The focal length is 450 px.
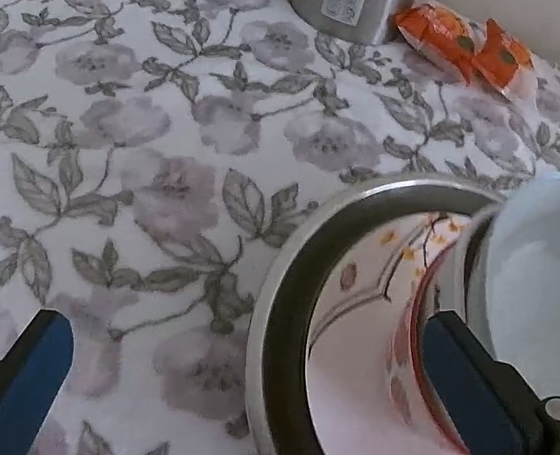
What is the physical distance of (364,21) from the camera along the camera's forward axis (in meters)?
0.39

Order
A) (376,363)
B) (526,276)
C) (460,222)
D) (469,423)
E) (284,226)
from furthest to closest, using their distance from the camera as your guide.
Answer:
1. (284,226)
2. (460,222)
3. (376,363)
4. (526,276)
5. (469,423)

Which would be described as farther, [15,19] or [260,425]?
[15,19]

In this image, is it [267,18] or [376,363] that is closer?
[376,363]

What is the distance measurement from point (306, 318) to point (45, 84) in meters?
0.28

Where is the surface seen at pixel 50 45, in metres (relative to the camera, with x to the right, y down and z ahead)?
(-0.204, -0.161, 0.341)

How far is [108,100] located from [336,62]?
0.20 meters

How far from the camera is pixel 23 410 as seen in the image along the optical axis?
7.9 centimetres

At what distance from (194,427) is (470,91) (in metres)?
0.39

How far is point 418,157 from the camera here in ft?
1.16

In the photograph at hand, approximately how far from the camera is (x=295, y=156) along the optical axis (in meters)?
0.33

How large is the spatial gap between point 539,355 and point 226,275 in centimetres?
18.6

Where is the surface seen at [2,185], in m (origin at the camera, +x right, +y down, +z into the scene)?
(-0.192, -0.026, 0.271)

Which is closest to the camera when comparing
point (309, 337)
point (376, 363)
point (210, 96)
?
point (309, 337)

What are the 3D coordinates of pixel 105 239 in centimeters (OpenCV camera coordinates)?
(-11.0, 0.9, 27.1)

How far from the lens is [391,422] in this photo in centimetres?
20.7

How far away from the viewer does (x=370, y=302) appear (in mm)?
245

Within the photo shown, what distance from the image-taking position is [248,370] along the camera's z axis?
0.19 meters

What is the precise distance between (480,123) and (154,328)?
0.33 m

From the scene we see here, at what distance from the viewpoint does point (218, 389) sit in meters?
0.24

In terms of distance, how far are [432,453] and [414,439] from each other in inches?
0.47

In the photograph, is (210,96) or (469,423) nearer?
(469,423)

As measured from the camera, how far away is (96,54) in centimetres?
34.4
